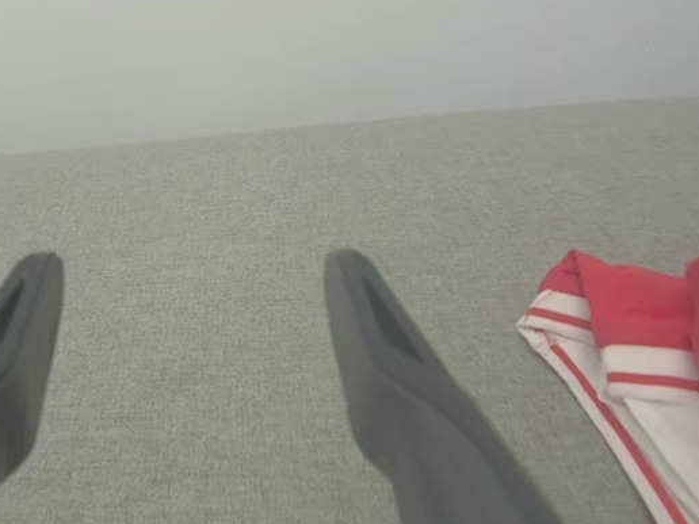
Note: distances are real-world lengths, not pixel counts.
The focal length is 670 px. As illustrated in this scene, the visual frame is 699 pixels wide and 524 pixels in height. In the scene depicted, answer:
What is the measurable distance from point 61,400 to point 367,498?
0.126m

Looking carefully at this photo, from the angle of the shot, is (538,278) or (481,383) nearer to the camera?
(481,383)

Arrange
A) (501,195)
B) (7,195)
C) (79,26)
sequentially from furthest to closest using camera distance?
1. (79,26)
2. (7,195)
3. (501,195)

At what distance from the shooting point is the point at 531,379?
0.267 m

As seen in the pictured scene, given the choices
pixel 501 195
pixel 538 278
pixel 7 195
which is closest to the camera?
pixel 538 278

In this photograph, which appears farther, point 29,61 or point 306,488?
point 29,61

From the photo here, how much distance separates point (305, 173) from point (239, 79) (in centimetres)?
28.7

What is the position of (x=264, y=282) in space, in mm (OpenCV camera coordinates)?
(-40, 10, 316)

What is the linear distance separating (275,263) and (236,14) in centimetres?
38.4

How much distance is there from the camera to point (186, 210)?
1.243 ft

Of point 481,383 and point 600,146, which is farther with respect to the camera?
point 600,146

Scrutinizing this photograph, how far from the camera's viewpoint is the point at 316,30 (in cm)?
63.8

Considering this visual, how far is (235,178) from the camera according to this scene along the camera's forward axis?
0.412 m

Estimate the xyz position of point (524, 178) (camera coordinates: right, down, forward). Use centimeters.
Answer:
(9.7, -4.8, 39.2)

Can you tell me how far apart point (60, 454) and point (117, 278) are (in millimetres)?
109

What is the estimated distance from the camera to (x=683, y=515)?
0.225 meters

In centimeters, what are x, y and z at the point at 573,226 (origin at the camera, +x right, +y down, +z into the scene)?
(10.8, -1.8, 34.8)

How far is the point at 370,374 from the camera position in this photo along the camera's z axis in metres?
0.085

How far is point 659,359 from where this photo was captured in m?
0.249

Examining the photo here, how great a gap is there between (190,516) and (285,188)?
8.59 inches

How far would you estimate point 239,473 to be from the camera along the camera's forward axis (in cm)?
23.3

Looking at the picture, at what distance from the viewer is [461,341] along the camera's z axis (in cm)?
28.3

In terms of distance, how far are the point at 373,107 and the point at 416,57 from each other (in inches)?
2.55
